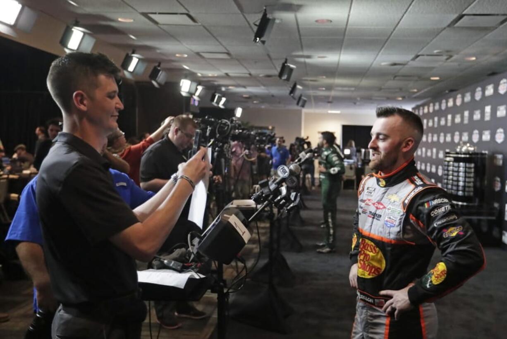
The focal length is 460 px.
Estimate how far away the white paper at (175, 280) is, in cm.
189.1
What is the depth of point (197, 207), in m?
2.156
